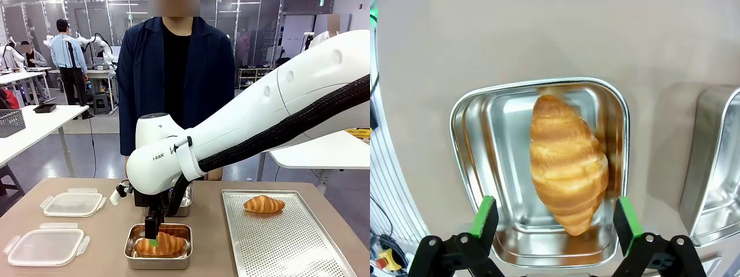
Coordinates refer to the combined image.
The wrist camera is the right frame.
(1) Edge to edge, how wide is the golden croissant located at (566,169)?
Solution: 67 millimeters
